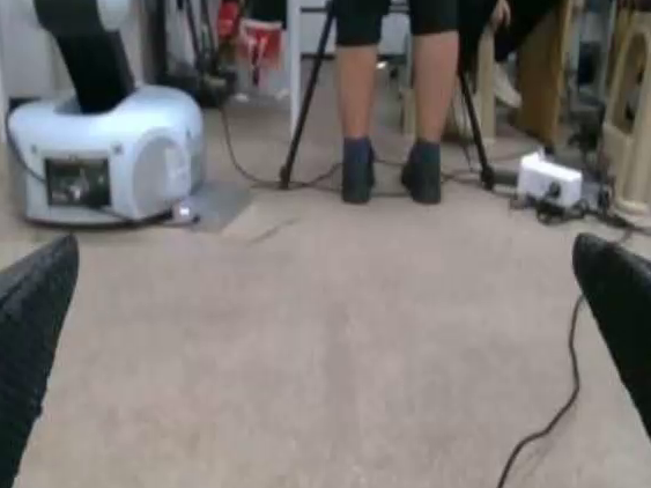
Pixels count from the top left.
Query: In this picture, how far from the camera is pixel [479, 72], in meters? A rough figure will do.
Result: Looks like 2.29 m.
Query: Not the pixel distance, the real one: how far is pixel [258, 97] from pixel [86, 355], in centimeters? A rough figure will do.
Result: Roughly 188 cm.
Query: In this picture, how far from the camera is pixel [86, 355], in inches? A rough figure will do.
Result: About 37 in.
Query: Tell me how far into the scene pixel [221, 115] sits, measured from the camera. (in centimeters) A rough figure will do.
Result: Somewhere near 243 cm.
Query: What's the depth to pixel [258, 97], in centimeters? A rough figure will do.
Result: Maybe 270 cm.
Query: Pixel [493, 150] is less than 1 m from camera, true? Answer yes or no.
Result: No.
